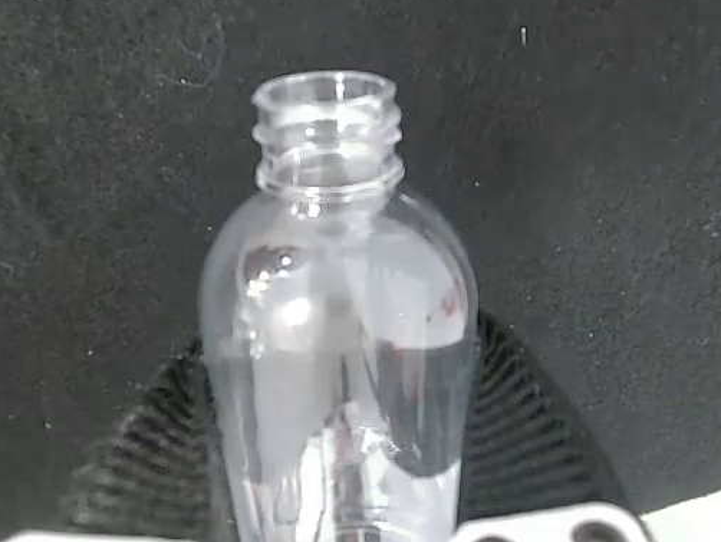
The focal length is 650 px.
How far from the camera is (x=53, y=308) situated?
154mm

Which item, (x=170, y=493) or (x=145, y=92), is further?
(x=145, y=92)

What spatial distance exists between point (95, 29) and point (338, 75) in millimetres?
49

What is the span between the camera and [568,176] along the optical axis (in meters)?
0.154

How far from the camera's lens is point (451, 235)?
156 millimetres

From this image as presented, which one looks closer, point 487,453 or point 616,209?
point 487,453

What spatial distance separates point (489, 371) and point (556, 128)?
67 mm

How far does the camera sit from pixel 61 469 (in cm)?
17.3

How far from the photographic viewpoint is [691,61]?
0.147m

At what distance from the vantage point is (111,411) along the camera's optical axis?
16.7 centimetres

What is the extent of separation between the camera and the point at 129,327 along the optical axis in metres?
0.158

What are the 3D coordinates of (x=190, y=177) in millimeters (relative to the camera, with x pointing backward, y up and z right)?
(-144, 21, -37)

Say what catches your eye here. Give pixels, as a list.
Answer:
- clear bottle (331, 271)

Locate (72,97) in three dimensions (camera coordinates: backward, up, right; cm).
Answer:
(-13.5, 3.6, -5.9)

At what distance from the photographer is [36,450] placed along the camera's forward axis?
0.169 m

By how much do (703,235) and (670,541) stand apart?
0.323 ft

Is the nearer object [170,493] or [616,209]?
[170,493]
